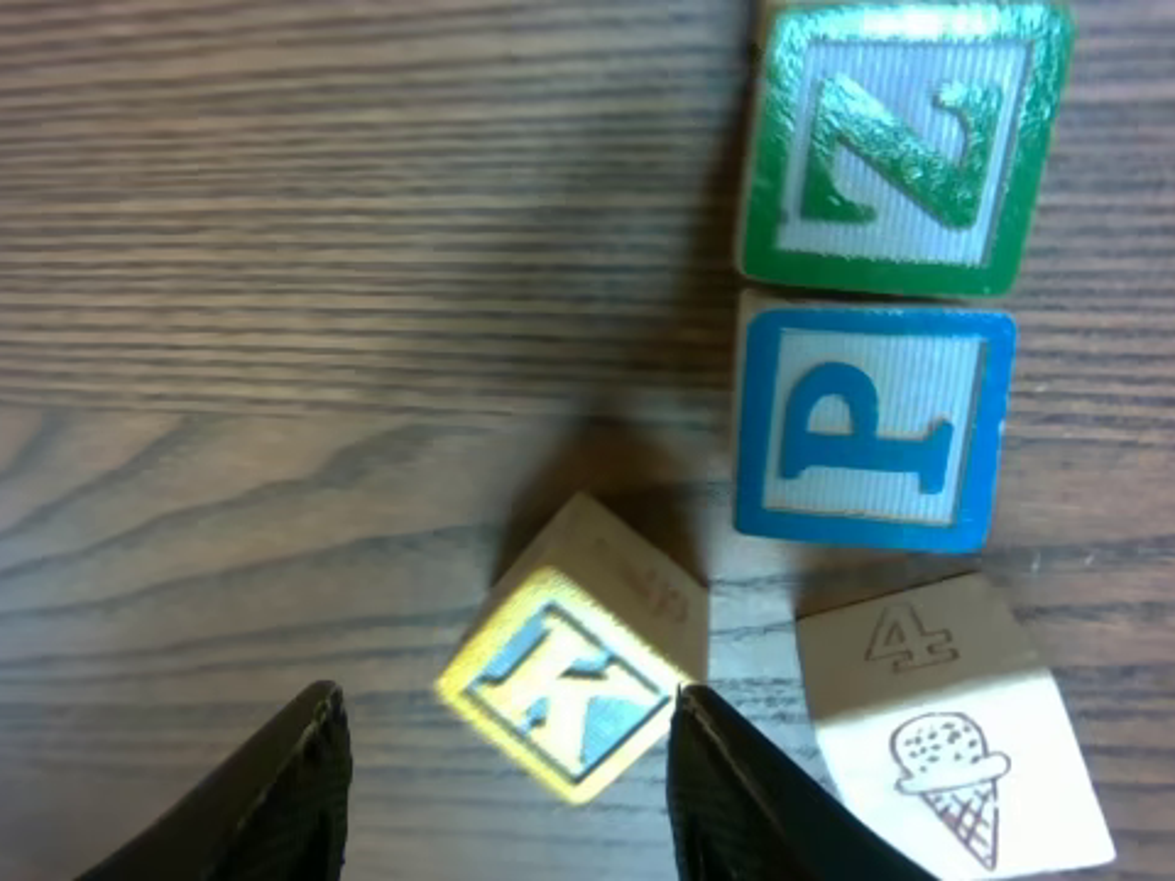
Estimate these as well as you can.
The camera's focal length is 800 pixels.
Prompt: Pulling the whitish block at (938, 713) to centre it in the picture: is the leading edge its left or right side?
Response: Left

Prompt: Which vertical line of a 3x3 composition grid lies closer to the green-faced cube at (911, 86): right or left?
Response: Right

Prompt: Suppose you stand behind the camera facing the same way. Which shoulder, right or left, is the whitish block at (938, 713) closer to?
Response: Right

